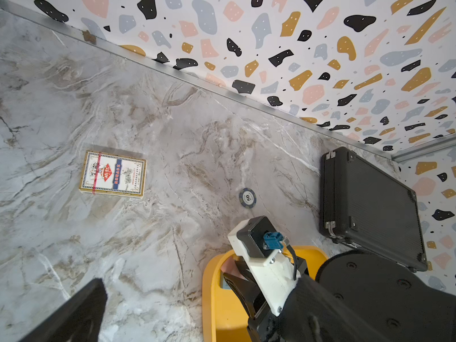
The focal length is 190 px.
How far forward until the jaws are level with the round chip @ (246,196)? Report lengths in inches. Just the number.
10.6
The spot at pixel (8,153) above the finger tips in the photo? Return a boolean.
true
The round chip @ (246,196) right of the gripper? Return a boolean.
true
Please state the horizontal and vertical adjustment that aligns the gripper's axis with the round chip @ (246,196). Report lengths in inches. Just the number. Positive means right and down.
[3.7, 4.7]
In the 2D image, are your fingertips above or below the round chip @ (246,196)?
below
